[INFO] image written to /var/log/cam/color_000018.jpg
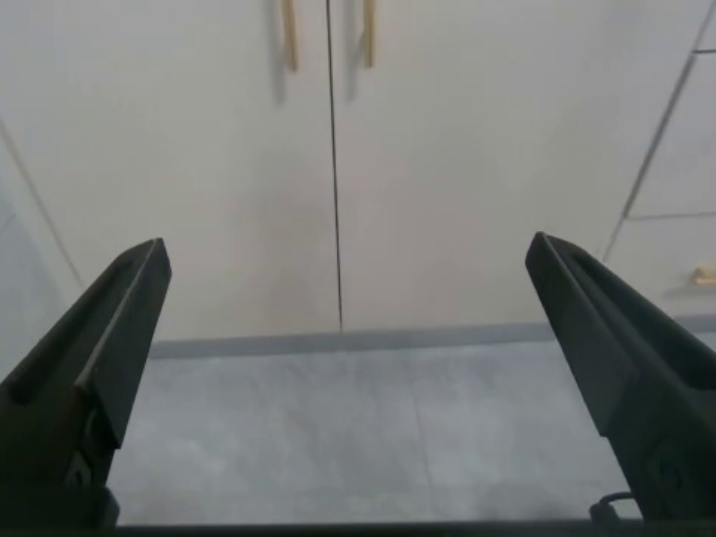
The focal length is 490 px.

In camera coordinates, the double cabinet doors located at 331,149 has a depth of 55.7 centimeters.
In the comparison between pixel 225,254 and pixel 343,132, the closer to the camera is pixel 343,132.
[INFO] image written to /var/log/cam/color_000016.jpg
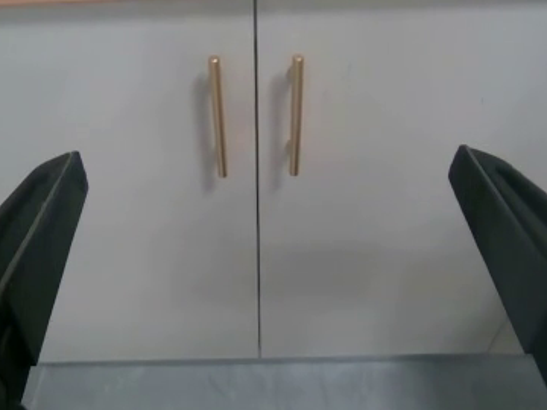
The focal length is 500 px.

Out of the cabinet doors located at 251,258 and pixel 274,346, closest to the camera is the cabinet doors located at 251,258.
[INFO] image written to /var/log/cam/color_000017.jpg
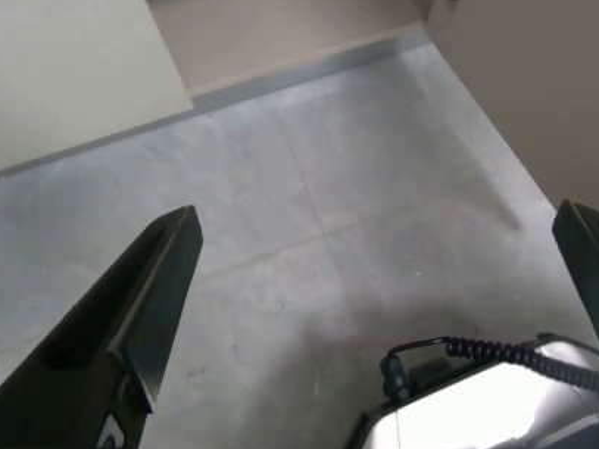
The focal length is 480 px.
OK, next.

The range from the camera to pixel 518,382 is 47.8 centimeters.
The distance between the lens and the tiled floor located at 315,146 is 75.3 centimeters.
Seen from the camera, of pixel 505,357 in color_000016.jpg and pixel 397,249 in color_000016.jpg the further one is pixel 505,357 in color_000016.jpg.
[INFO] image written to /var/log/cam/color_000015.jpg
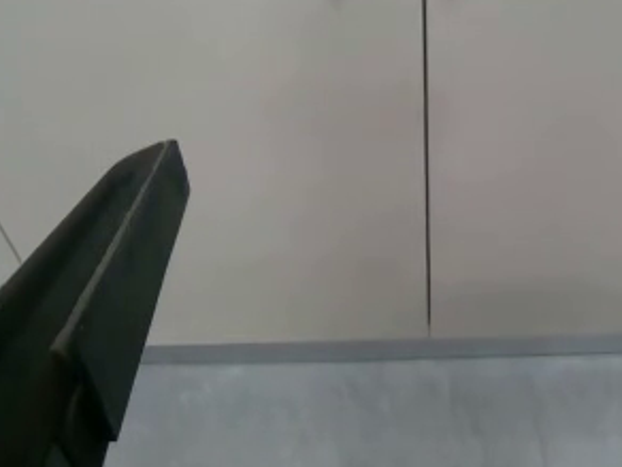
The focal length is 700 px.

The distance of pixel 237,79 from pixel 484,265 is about 27.4 centimeters.
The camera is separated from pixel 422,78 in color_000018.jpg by 51.4 centimeters.
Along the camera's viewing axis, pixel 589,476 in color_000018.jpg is 70.3 centimeters out.
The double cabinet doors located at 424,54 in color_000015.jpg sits 47.2 centimeters from the camera.
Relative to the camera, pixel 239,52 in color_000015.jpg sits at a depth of 48.0 centimeters.
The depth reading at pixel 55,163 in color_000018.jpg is 52.7 centimeters.
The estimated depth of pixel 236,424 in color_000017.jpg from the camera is 68.4 centimeters.
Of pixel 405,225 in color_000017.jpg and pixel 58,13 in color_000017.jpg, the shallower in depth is pixel 58,13 in color_000017.jpg.
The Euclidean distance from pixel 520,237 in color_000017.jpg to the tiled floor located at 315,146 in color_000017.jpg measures 35.3 centimeters.
